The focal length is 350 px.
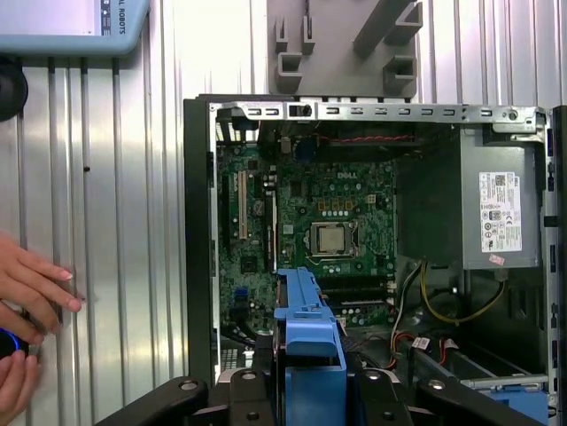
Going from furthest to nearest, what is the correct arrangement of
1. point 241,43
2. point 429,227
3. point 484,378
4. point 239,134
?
point 241,43 > point 239,134 > point 429,227 > point 484,378

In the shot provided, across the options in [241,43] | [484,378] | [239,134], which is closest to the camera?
[484,378]

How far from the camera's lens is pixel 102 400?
0.454m

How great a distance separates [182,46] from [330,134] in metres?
0.264

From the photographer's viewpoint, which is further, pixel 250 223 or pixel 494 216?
pixel 250 223

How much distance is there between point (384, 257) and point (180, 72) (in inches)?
14.52

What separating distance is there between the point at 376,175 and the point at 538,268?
8.33 inches

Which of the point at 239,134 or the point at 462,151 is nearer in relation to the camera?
the point at 462,151

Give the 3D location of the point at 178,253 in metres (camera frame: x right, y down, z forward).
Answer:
(-0.137, 0.046, 0.465)

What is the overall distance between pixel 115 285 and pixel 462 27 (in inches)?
23.88

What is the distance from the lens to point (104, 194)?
458 millimetres

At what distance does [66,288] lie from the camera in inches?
17.74

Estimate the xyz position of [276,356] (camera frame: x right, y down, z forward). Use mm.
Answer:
(-2, 54, 137)

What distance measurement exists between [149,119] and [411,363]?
0.449 m

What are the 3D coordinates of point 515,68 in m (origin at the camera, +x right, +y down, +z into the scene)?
(0.344, -0.220, 0.513)

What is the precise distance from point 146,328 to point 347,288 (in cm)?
27.0

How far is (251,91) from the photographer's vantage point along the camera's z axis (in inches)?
18.70

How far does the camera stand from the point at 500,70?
510 mm

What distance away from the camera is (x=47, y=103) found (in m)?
0.450

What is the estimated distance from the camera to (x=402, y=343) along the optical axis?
0.446m

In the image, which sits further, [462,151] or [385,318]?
[385,318]

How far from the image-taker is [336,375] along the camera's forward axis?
122 mm

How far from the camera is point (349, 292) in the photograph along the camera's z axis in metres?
0.464
